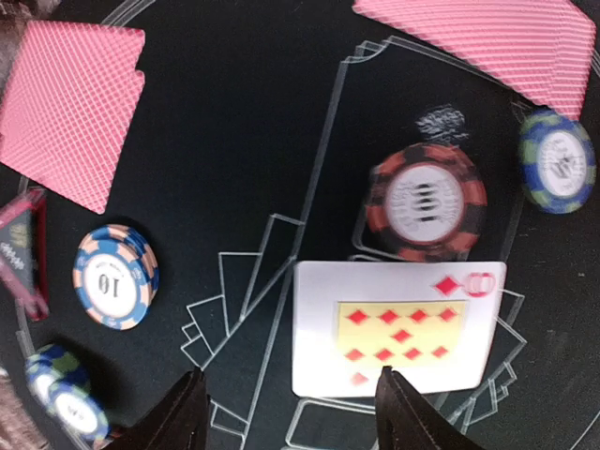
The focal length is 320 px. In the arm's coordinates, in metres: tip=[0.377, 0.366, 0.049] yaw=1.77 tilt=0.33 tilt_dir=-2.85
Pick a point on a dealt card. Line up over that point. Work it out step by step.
Dealt card: pixel (419, 319)
Where the gripper would land: (295, 342)
Offset right in the image ~ 0.051 m
Offset up in the image ~ 0.010 m
Image right, in the arm's axes = (cos(yaw), sin(yaw)) = (cos(1.77), sin(1.77)) = (-0.198, 0.980)
Image up, in the arm's axes = (-sin(yaw), cos(yaw)) = (-0.980, -0.198)
Move = offset right * image right + offset up * image up = 0.051 * (-0.198, 0.980) + 0.010 * (-0.980, -0.198) = (-0.020, 0.048) m
New position = tip + move = (0.377, 0.366) + (-0.020, 0.048) = (0.357, 0.414) m
Distance to move = sqrt((-0.020)**2 + 0.048**2) = 0.052 m
Lined up before moving (within 0.02 m)? 0.052 >= 0.02, so no
